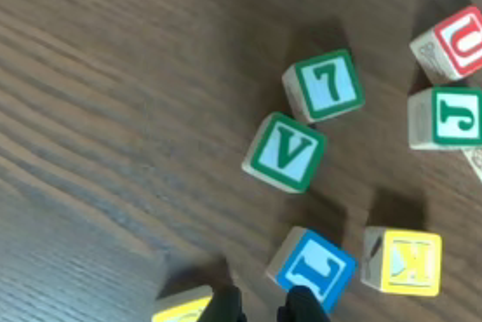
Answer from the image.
Input: How wide do my fingers need to spread to hold the block @ (286, 147)?
A) 1.3 in
B) 0.3 in
C) 0.6 in
D) 2.6 in
Output: A) 1.3 in
Input: distance from camera to the green-framed cube @ (326, 93)?
A) 11.0 in
B) 16.2 in
C) 24.0 in
Output: A) 11.0 in
Input: need distance the green-framed cube @ (326, 93) to the block @ (286, 147)
A) 1.3 in
B) 2.8 in
Output: A) 1.3 in
